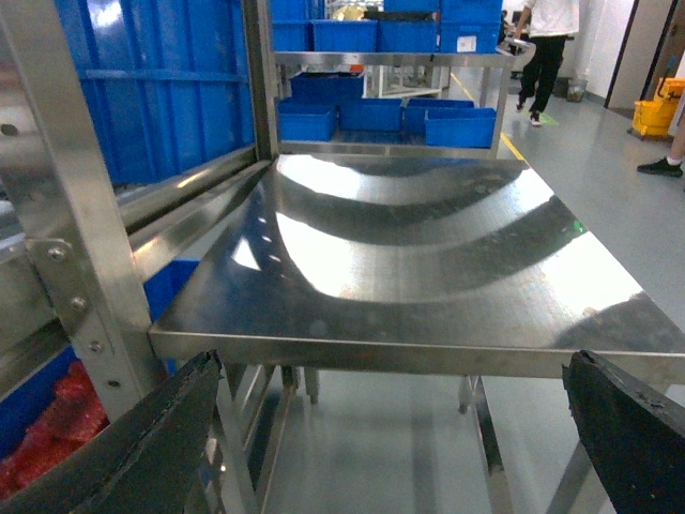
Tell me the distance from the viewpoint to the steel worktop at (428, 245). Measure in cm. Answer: 59.7 cm
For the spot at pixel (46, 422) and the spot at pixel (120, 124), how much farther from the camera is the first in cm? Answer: 14.3 cm
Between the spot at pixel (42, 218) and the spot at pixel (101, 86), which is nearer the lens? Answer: the spot at pixel (42, 218)
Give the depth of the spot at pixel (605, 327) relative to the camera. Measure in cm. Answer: 43.4 cm
